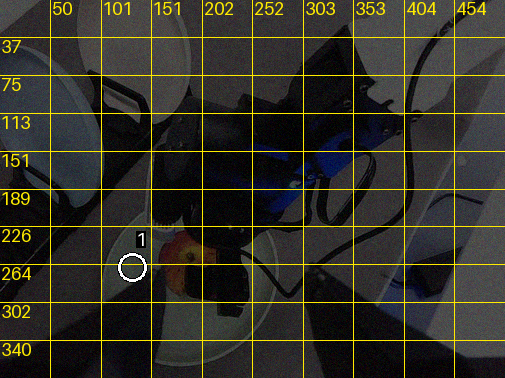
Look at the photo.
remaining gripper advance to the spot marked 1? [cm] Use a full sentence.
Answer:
Only counting the approach direction, the spot marked 1 is forward of the fingertip plane by 32.5 centimetres.
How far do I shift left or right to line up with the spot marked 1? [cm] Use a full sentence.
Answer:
Lining my fingers up with the spot marked 1 takes a sideways move of 12.4 centimetres left.
